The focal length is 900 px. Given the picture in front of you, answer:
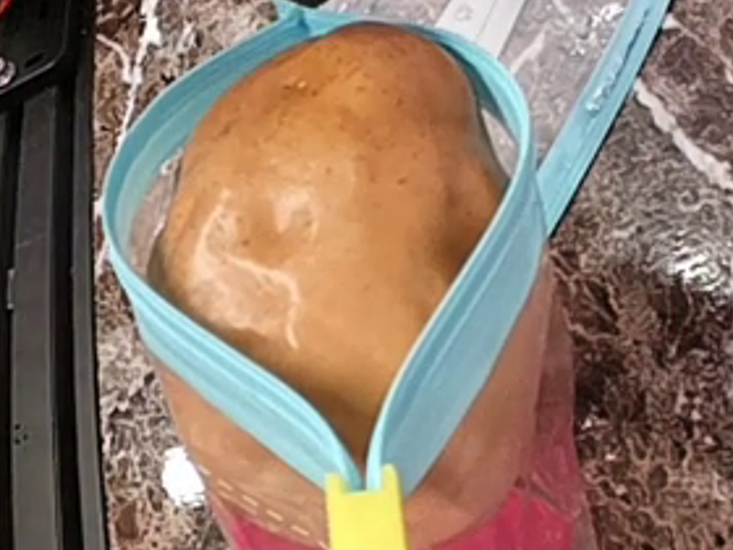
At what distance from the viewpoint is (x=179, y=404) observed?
12.4cm

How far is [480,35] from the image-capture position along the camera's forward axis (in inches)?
11.65

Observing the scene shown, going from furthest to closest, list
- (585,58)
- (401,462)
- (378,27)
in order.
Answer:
(585,58) → (378,27) → (401,462)

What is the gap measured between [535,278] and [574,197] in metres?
0.14

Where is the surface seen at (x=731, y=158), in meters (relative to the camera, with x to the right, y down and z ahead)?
(0.106, -0.033, 0.245)

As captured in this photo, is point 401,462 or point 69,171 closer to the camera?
point 401,462

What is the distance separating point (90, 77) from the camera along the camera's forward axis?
14.69 inches

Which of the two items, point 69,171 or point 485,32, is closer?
point 485,32

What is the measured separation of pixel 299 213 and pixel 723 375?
14.5cm

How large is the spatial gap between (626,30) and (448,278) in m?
0.19

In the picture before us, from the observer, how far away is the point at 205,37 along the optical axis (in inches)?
13.96

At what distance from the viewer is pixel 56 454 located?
0.29 m

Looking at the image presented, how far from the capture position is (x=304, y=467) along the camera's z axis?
10.6 cm

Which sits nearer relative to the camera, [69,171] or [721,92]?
[721,92]

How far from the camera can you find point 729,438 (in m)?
0.21

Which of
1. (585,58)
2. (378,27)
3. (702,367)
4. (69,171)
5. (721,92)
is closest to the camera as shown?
(378,27)

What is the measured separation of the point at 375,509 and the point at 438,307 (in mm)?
27

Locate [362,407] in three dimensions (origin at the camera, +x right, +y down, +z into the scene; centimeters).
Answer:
(-0.1, 1.7, 11.3)

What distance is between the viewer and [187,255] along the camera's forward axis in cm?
12.6

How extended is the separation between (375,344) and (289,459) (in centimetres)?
1.8

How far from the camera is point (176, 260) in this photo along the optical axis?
0.13 metres

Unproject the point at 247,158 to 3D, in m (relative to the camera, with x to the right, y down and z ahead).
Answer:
(-0.017, -0.017, 0.128)

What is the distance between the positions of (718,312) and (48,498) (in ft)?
0.71
